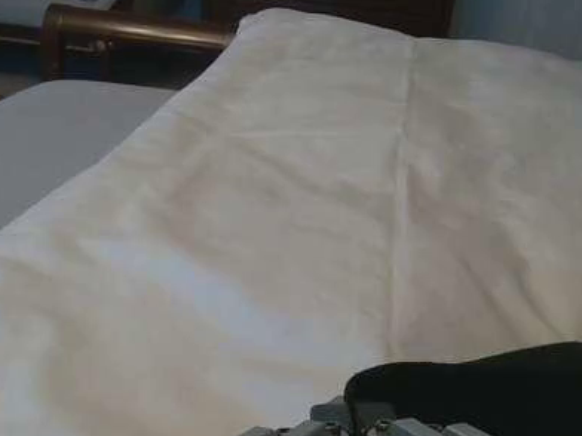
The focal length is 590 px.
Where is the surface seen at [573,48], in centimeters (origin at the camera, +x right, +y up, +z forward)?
(148.5, 88.7, 309.1)

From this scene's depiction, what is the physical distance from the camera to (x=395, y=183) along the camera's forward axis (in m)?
0.52

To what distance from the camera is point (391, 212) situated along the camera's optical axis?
45.7 centimetres

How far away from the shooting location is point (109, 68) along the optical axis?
2731 millimetres

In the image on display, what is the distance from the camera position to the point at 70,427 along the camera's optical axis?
25.4 centimetres

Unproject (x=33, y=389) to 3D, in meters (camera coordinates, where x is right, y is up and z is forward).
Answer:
(-0.123, -0.082, 0.276)

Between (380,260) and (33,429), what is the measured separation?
0.742 feet

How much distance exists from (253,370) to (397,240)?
16.0cm

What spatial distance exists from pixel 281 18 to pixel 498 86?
576 millimetres

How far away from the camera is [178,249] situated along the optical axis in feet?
1.29

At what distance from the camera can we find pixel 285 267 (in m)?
0.38

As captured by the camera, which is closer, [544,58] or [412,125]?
[412,125]

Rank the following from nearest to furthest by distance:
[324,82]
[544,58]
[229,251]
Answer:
[229,251]
[324,82]
[544,58]

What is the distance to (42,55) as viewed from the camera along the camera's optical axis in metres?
1.45

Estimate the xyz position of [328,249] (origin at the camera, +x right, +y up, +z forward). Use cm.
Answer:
(2.6, -2.2, 39.7)

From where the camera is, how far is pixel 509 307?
1.213 ft

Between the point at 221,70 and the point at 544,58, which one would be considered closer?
the point at 221,70

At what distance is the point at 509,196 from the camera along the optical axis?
538mm

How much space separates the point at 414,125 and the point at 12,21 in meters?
2.62

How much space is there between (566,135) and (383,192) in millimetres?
341

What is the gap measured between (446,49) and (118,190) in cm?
83.6

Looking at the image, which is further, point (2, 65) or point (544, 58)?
point (2, 65)

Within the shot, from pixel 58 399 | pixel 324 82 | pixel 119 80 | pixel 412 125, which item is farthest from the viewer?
pixel 119 80
